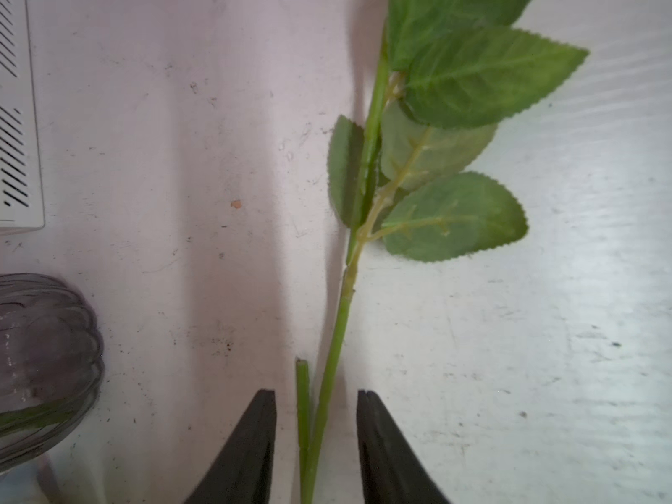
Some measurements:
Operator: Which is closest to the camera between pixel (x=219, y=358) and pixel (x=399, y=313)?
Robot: Pixel (x=399, y=313) is in front.
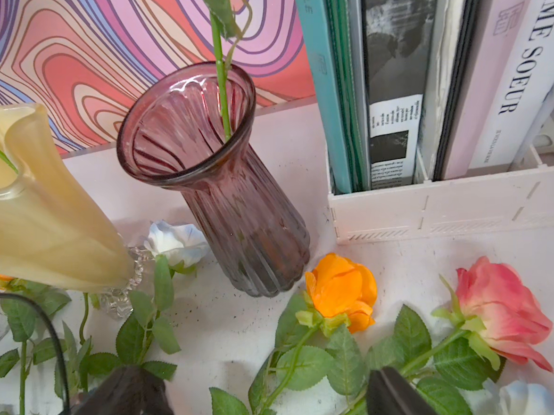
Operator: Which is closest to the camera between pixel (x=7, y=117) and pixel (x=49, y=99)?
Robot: Pixel (x=7, y=117) is in front.
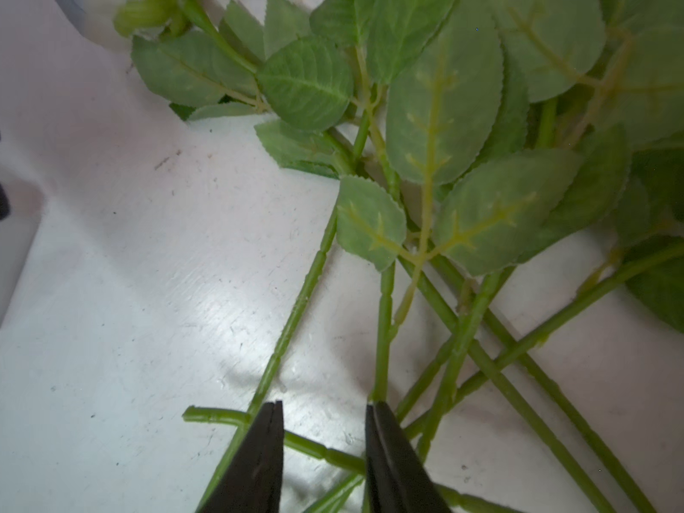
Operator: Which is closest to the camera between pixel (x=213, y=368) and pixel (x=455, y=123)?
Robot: Pixel (x=455, y=123) is in front.
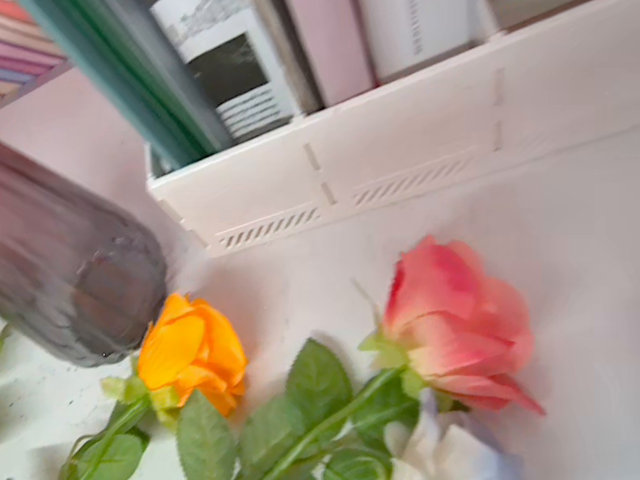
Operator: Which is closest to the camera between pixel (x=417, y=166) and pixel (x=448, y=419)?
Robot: Pixel (x=448, y=419) is in front.
